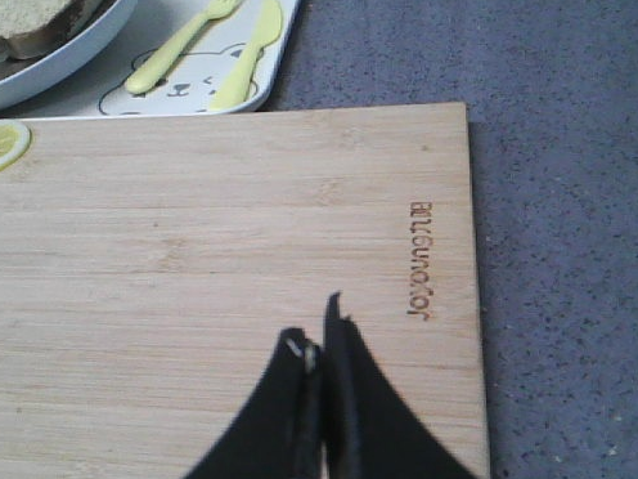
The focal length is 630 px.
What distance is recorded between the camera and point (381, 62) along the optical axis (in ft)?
1.429

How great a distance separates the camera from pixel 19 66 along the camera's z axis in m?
0.410

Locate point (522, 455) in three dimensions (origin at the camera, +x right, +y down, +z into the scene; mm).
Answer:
(73, 77, 235)

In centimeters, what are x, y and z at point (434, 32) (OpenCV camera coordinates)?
(8.4, -15.0, 45.4)

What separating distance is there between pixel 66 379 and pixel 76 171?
5.67 inches

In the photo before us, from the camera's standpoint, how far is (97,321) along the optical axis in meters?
0.284

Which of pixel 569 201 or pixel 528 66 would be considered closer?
pixel 569 201

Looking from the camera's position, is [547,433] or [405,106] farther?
[405,106]

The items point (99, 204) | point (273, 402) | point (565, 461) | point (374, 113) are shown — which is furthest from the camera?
point (374, 113)

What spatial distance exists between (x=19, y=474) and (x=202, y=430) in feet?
0.224

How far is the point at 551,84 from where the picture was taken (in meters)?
0.390

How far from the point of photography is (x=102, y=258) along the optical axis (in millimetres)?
311

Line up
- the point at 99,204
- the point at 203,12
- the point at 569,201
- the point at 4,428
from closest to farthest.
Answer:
the point at 4,428 → the point at 569,201 → the point at 99,204 → the point at 203,12

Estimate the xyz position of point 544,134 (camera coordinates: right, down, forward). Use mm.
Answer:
(127, -59, 357)

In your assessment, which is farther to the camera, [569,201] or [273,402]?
[569,201]

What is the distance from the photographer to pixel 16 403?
0.260 meters

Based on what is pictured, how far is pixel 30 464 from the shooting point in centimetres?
24.1

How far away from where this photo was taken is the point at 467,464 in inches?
8.59

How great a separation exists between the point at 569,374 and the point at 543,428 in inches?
1.03

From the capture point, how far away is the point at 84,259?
31.2 cm

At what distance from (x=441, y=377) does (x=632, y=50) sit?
28.1 centimetres

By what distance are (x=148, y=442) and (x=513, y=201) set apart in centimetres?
20.5

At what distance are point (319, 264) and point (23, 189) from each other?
187 millimetres
